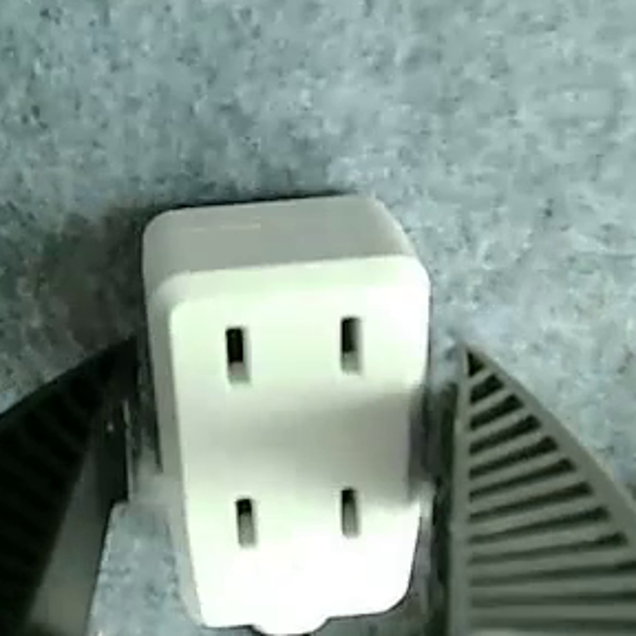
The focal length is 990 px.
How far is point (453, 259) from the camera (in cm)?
12.6
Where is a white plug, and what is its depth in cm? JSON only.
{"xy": [285, 305], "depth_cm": 10.3}
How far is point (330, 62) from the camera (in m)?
0.12
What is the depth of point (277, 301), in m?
0.10
